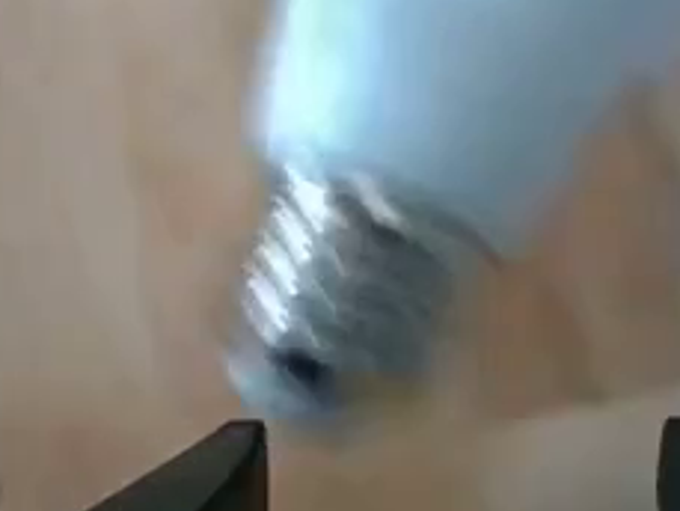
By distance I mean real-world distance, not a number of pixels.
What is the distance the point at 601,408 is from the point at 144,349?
0.06 meters

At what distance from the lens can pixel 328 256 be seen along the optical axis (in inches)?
3.60

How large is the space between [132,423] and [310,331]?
0.04 m

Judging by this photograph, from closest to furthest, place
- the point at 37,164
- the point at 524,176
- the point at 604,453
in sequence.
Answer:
the point at 524,176 → the point at 604,453 → the point at 37,164

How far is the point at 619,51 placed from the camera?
88 millimetres

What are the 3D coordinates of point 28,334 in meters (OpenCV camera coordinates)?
(-0.043, 0.011, 0.135)

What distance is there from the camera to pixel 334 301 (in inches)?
3.64

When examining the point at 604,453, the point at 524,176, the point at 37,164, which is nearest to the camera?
the point at 524,176

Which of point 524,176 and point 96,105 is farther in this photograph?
point 96,105

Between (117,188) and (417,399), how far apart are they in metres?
0.06

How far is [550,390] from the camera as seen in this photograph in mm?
124

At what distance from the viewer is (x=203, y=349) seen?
13.1 centimetres

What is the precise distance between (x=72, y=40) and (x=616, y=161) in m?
0.09

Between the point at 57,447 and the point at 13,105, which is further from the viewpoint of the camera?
the point at 13,105

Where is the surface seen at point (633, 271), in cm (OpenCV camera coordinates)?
(4.1, 0.2, 13.1)

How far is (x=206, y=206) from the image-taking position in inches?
5.57

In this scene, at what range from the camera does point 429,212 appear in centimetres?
9.0

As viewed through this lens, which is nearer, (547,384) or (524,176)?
(524,176)

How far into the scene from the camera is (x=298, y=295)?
0.09 meters

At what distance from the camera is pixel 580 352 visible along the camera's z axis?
126 mm

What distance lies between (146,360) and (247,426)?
0.110ft

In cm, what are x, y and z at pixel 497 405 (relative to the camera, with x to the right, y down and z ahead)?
(2.1, 2.0, 12.4)
